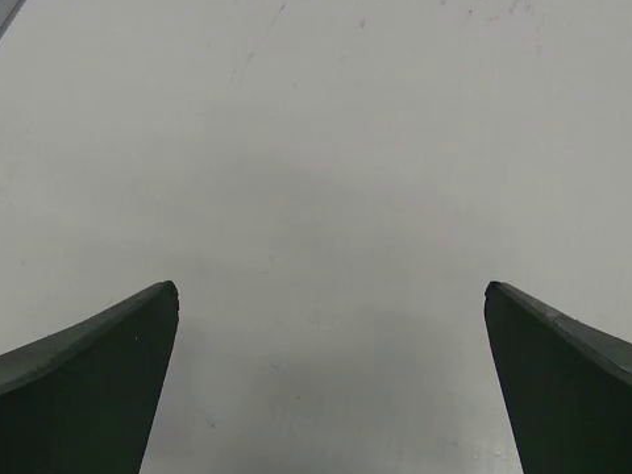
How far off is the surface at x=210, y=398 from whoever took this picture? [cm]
20.1 cm

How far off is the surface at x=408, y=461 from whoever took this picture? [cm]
18.7 cm

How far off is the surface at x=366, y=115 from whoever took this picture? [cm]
24.9 cm

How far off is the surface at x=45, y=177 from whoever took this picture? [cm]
24.7 cm

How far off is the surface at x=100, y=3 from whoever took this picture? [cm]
29.2 cm

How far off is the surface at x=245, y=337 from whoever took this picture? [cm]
20.9 cm

